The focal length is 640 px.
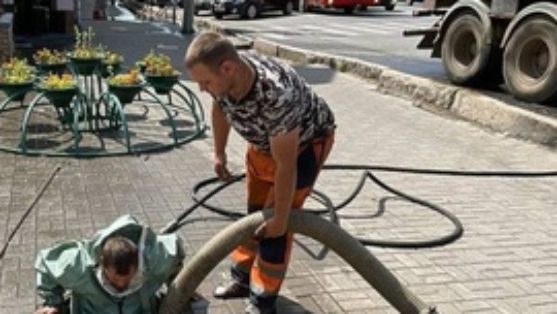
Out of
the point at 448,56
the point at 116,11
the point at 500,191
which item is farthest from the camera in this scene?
the point at 116,11

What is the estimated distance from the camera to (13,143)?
6.65 metres

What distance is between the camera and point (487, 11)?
980 cm

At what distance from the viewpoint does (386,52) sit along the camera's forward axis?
1653 cm

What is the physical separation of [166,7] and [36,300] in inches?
1202

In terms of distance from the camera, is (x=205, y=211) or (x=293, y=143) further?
(x=205, y=211)

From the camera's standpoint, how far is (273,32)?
70.6 ft

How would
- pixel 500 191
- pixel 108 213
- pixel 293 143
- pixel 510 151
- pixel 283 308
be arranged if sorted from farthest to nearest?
pixel 510 151
pixel 500 191
pixel 108 213
pixel 283 308
pixel 293 143

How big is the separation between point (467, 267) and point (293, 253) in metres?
1.12

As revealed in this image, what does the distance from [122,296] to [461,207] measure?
343 centimetres

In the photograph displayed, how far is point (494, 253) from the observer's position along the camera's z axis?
4.75 metres

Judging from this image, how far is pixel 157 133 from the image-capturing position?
7433 millimetres

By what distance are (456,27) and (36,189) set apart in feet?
24.2

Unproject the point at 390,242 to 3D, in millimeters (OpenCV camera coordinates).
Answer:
(769, 614, 4706)

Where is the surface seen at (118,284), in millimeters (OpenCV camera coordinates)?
(-798, 633, 3093)

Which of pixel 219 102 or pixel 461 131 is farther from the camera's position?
pixel 461 131

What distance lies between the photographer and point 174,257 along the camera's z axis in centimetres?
340

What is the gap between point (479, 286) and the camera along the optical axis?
4.20 meters

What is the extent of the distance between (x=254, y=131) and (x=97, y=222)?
204cm

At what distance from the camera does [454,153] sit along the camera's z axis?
24.4 feet

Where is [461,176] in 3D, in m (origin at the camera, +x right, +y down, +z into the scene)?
(1.71, 0.21, 6.58)

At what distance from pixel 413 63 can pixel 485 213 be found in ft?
30.2

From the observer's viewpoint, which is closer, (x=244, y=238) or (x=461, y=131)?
(x=244, y=238)
